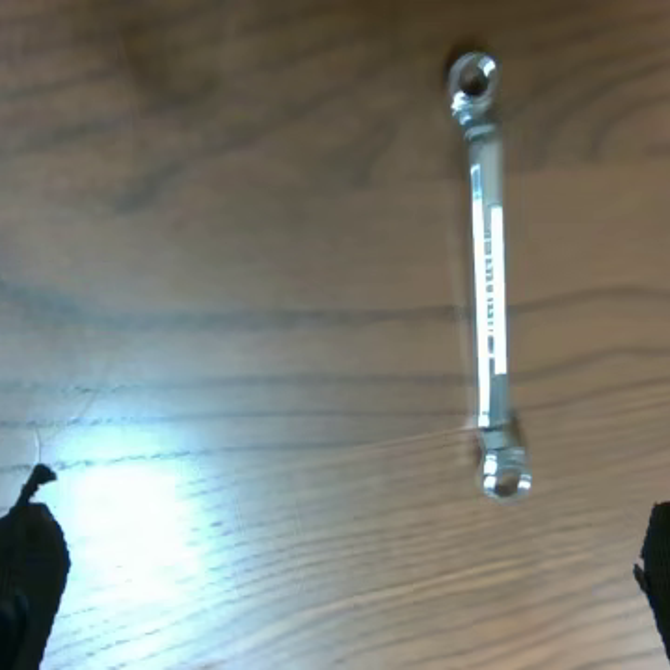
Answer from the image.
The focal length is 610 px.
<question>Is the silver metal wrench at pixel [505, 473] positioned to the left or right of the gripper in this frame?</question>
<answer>right</answer>
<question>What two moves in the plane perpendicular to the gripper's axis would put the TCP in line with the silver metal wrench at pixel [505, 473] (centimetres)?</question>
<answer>right 6.1 centimetres and down 7.7 centimetres</answer>
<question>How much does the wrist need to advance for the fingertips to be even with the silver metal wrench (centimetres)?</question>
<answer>12.0 centimetres</answer>
